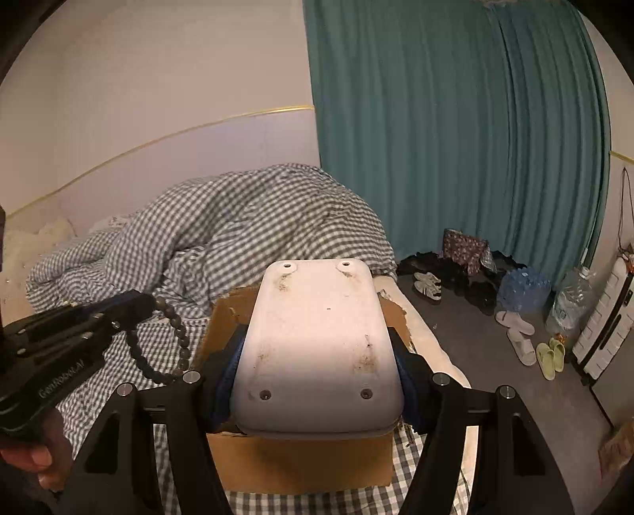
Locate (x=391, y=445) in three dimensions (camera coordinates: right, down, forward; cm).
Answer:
(7.0, 17.0, 17.7)

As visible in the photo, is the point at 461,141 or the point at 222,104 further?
the point at 461,141

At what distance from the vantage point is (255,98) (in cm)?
107.9

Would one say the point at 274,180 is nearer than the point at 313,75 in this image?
Yes

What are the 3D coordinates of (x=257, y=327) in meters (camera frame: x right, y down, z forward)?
(-0.027, 0.028, 0.106)

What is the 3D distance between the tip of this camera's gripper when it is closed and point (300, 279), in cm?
3.1

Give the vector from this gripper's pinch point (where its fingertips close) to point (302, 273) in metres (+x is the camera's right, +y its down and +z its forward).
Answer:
(-0.010, -0.032, 0.009)

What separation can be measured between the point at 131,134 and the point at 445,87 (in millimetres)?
2049

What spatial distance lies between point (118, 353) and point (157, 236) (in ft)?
1.147

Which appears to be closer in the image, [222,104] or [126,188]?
[222,104]

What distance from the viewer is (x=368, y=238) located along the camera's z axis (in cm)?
64.5

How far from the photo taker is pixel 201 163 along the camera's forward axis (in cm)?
120.4

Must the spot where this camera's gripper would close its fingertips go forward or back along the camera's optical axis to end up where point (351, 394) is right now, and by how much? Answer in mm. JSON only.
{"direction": "back", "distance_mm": 50}

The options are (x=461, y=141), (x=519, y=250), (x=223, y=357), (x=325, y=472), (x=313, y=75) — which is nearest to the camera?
(x=223, y=357)

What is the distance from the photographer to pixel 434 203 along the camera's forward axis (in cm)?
159.9

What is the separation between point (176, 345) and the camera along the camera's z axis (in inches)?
19.80

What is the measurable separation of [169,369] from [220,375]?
51.0cm

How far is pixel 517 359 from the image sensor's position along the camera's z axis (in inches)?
35.48

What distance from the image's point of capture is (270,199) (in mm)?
595

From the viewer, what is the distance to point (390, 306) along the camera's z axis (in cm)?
31.5

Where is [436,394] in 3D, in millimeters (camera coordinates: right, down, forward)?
(41, 44, 68)

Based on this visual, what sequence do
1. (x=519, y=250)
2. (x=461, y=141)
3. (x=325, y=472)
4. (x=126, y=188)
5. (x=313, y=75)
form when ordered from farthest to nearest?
(x=519, y=250)
(x=461, y=141)
(x=126, y=188)
(x=313, y=75)
(x=325, y=472)

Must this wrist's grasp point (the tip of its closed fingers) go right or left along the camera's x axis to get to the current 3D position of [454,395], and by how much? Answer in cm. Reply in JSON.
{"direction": "right", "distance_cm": 4.5}

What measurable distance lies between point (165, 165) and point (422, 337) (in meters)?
1.522

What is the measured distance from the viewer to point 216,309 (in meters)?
0.386

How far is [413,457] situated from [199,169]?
151.1 cm

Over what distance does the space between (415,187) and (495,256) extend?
104.4 cm
